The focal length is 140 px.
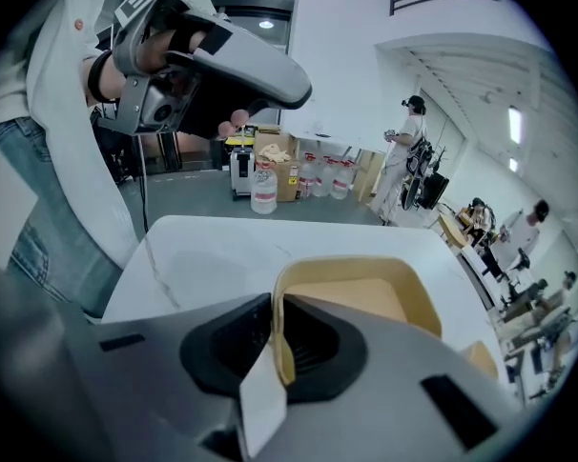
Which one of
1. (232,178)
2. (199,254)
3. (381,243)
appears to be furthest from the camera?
(232,178)

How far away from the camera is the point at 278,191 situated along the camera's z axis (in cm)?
152.3

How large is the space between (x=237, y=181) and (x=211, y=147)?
99.6 cm

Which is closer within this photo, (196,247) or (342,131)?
(196,247)

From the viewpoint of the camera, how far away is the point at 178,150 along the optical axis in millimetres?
1626

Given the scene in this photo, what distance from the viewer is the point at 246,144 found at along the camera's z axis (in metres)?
1.562

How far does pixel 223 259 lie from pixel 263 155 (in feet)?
4.648

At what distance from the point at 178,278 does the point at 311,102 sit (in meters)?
2.177

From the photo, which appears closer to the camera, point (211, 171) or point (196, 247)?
point (196, 247)

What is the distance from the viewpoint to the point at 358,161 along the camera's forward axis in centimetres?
203.2

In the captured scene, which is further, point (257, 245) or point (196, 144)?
point (196, 144)

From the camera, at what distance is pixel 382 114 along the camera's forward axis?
5.441ft

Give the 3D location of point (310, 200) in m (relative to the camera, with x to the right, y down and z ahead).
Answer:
(0.280, -0.394, 1.824)

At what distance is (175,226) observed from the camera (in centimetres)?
19.9

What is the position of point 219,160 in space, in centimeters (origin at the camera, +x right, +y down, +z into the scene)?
(-103.0, -106.4, 186.8)

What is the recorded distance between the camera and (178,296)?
131 mm

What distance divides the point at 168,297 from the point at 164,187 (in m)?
2.184

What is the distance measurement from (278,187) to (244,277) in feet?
4.625

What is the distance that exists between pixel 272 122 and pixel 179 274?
7.248 feet

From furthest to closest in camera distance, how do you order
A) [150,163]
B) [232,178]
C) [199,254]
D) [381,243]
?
[150,163] > [232,178] > [381,243] > [199,254]

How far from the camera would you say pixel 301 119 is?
61.86 inches

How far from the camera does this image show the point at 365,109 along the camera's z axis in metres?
1.580

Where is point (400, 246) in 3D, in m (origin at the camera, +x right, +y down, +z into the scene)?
(0.223, 0.032, 0.250)
